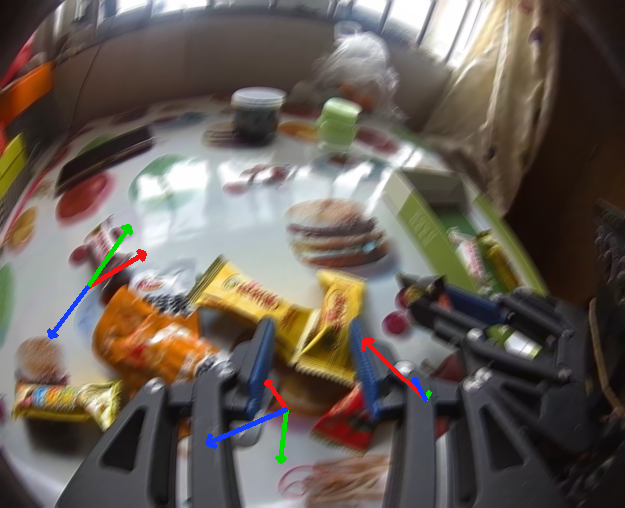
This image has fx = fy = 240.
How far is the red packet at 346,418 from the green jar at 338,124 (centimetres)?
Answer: 31.3cm
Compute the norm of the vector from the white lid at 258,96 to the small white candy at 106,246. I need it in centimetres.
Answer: 25.3cm
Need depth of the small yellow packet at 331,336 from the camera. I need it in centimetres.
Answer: 13.6cm
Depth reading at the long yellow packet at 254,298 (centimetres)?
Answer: 14.1cm
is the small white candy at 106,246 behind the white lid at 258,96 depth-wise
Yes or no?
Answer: no
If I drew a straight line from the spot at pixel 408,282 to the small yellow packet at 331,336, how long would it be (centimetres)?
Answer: 6.2cm
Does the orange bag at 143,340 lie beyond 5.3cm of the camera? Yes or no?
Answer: yes
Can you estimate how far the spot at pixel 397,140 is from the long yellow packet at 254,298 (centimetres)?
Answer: 40.2cm
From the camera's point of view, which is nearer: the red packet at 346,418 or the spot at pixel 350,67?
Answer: the red packet at 346,418
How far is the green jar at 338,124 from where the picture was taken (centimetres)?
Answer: 27.4cm
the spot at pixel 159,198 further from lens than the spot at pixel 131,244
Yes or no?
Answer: yes
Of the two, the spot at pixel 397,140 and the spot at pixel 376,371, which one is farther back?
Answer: the spot at pixel 397,140
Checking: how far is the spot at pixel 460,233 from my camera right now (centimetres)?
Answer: 25.7cm
